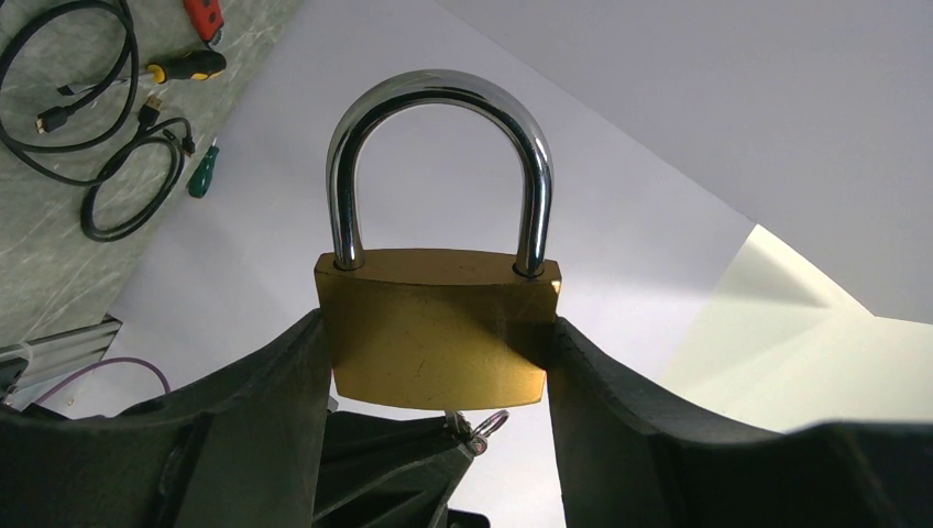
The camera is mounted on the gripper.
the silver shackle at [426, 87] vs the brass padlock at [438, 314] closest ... The silver shackle.
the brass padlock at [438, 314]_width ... 2.1 inches.
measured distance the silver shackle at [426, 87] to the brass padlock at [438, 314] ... 2.2 inches.
